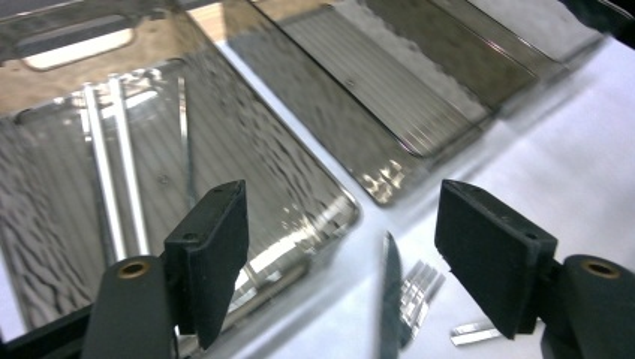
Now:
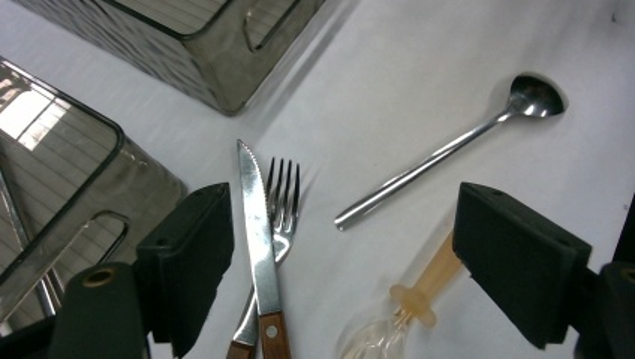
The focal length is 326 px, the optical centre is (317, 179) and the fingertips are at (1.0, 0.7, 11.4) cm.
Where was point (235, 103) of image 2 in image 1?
[392, 201]
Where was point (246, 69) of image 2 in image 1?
[415, 181]
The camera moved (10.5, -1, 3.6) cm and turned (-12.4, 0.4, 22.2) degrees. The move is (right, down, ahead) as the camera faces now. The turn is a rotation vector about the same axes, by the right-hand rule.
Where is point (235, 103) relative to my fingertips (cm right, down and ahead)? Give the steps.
In image 1: (392, 201)
Lens distortion: small
With the camera's turn undone = (392, 201) rotated by (12.4, -0.4, -22.2) degrees = (380, 102)
Parallax in x = 380 − 235 = 145 px
Pixels from centre = 380 − 317 = 63 px
Depth = (focal length × move right − pixels from centre × move ahead) / parallax = (326 × 10.5 − 63 × 3.6) / 145 = (3423 − 226.8) / 145 = 3196.2 / 145 = 22.0 cm
Right of the camera = (x − centre x) × depth / focal length = (235 − 317) × 22.0 / 326 = -5.5 cm
Down from the camera = (y − centre y) × depth / focal length = (103 − 179) × 22.0 / 326 = -5.1 cm
Offset = (right, down, depth) − fingertips = (-5.5, -5.1, 22.0) − (1.0, 0.7, 11.4) = (-6.5, -5.8, 10.6) cm
Is that point where the fingertips would close? no
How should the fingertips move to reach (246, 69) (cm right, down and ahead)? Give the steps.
In image 1: (415, 181)
Lens distortion: small
With the camera's turn undone = (415, 181) rotated by (12.4, -0.4, -22.2) degrees = (395, 73)
Parallax in x = 395 − 246 = 149 px
Pixels from centre = 395 − 317 = 78 px
Depth = (focal length × move right − pixels from centre × move ahead) / parallax = (326 × 10.5 − 78 × 3.6) / 149 = (3423 − 280.8) / 149 = 3142.2 / 149 = 21.1 cm
Right of the camera = (x − centre x) × depth / focal length = (246 − 317) × 21.1 / 326 = -4.6 cm
Down from the camera = (y − centre y) × depth / focal length = (69 − 179) × 21.1 / 326 = -7.1 cm
Offset = (right, down, depth) − fingertips = (-4.6, -7.1, 21.1) − (1.0, 0.7, 11.4) = (-5.6, -7.8, 9.7) cm
Is that point where the fingertips would close? no
